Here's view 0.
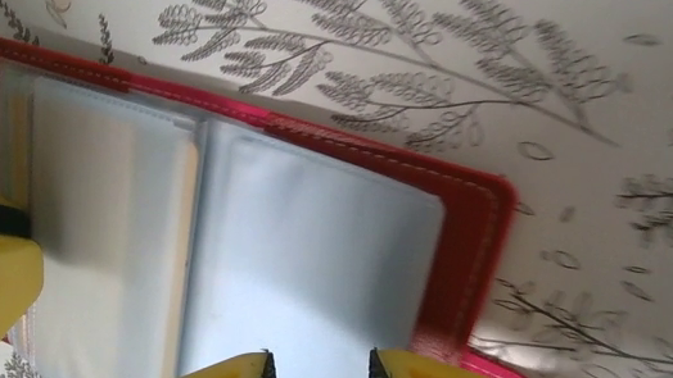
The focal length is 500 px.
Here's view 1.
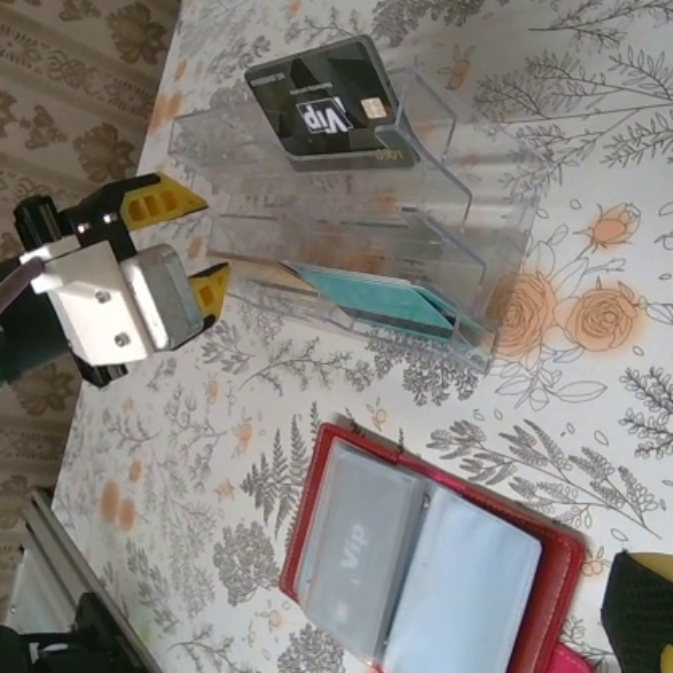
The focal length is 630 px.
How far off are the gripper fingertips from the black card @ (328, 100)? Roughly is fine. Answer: 22cm.
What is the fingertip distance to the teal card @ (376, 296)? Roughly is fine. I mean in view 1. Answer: 22cm.
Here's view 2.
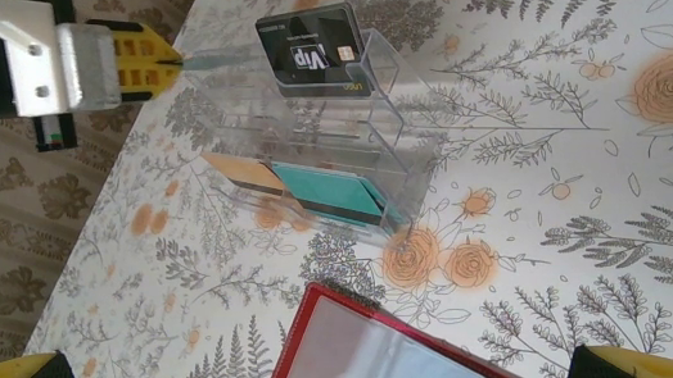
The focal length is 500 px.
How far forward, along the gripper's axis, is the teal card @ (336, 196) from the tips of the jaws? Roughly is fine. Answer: 22cm.
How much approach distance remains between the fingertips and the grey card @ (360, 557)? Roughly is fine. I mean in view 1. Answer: 17cm.
